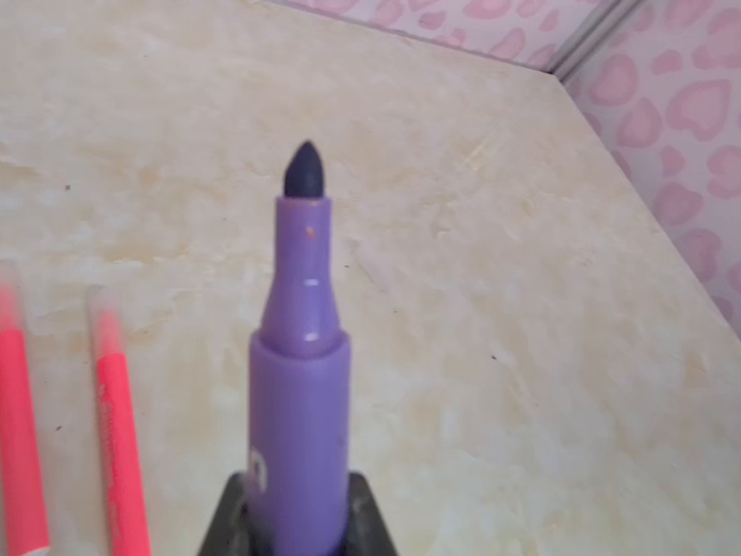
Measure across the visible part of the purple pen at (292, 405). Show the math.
Actual size ≈ 1.4 cm
Endpoints: (248, 405), (348, 407)
Size in pixels = √((348 − 248)² + (407 − 405)²) = 100 px
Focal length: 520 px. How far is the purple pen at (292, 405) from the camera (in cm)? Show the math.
Distance = focal length × actual size ÷ size in pixels = 520 × 1.4 ÷ 100 = 7.3 cm
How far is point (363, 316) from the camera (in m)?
0.366
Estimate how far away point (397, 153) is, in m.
0.497
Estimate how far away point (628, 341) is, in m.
0.480
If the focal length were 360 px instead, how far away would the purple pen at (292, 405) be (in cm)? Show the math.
Distance = focal length × actual size ÷ size in pixels = 360 × 1.4 ÷ 100 = 5.0 cm
